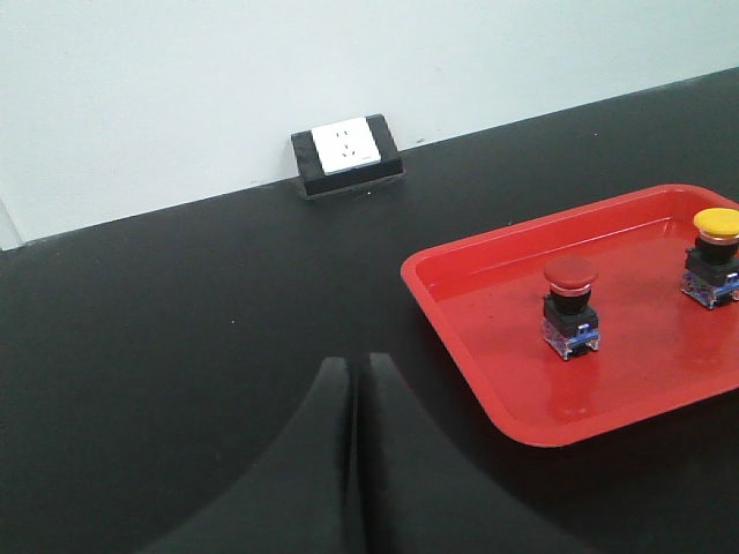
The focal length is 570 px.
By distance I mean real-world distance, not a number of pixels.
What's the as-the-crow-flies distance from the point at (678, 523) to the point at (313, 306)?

14.0 in

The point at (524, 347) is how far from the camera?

18.6 in

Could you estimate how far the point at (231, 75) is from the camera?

32.0 in

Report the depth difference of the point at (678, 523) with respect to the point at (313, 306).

-9.9 in

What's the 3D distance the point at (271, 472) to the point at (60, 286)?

28.9 in

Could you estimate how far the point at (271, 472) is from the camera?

2.9 in

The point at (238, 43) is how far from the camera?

31.2 in

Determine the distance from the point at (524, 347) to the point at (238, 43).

22.6 in

